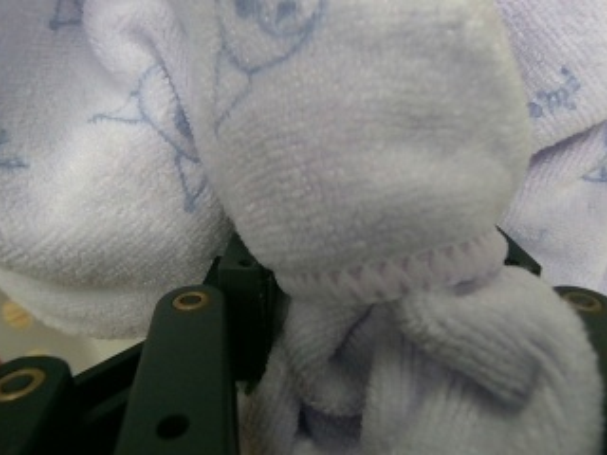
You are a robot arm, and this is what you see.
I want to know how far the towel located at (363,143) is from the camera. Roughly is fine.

0.07 meters.

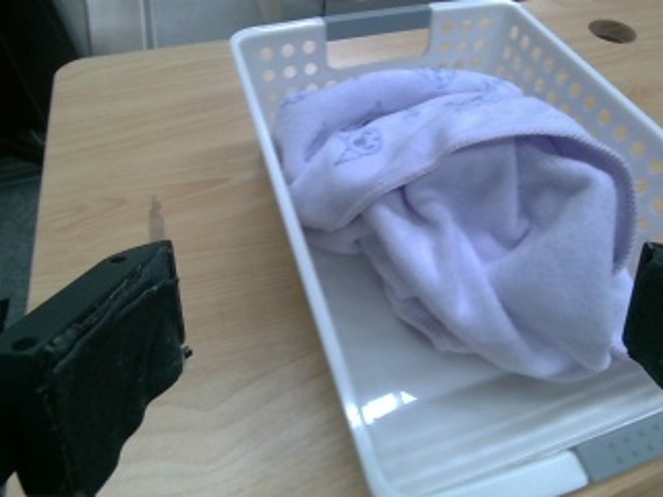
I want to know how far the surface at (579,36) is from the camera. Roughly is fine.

0.46 meters.

